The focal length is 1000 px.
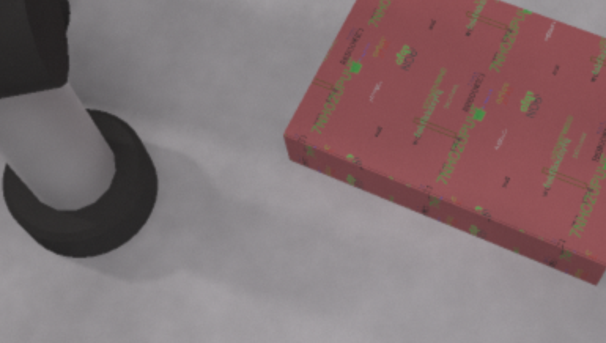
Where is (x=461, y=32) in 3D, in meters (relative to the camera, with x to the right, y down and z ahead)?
(0.096, -0.084, 0.598)

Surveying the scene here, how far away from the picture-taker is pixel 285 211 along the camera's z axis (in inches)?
23.59

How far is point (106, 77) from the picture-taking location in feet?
2.13

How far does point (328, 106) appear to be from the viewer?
58.6 centimetres

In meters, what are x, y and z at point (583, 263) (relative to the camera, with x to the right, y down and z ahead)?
(0.154, 0.051, 0.542)

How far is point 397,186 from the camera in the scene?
569 millimetres

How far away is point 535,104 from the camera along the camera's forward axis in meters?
0.57

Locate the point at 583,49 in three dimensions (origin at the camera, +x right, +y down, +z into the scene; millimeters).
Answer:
(166, -72, 585)

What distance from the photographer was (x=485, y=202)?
0.55 metres

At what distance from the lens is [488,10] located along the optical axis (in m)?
0.60

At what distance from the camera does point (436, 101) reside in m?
0.58

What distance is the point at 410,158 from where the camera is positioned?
22.32 inches
